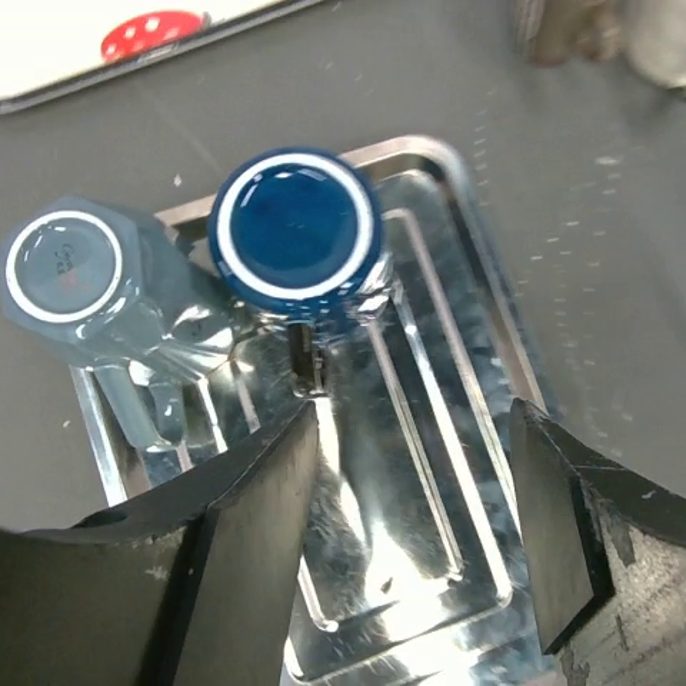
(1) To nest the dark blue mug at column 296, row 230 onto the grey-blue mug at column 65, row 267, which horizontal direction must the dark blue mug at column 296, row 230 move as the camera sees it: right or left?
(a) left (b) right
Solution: a
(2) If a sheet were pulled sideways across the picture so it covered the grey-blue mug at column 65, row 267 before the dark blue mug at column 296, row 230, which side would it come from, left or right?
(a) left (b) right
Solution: a
